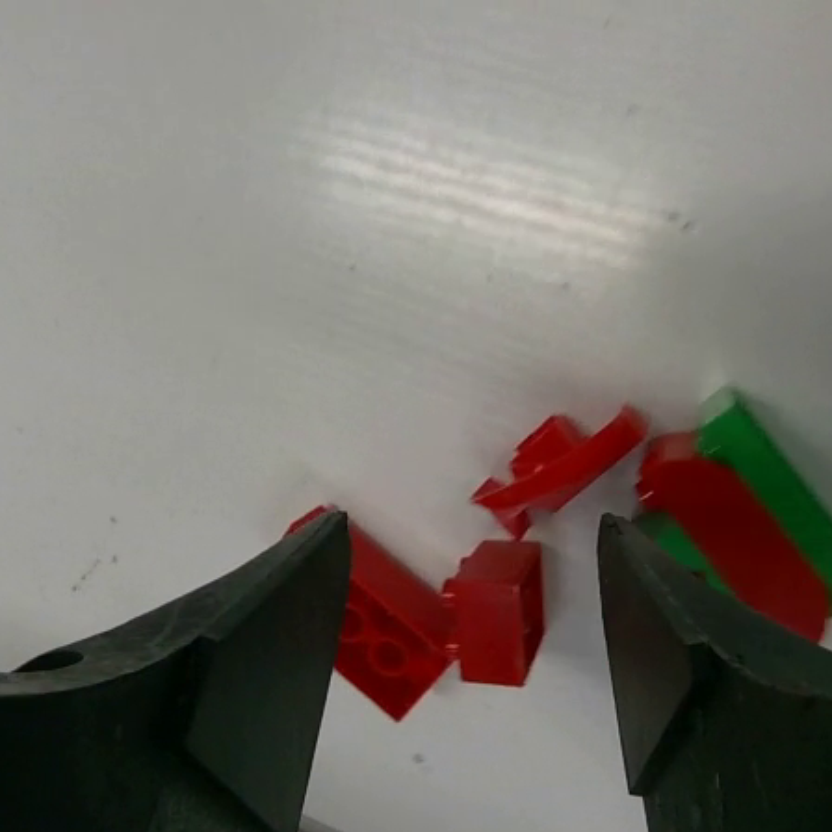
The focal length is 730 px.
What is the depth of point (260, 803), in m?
0.096
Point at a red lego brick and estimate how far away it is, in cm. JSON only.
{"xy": [493, 595], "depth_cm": 19.7}
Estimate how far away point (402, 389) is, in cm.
22.2
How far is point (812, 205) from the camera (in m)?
0.184
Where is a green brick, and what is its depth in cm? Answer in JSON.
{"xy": [732, 437], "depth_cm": 17.2}
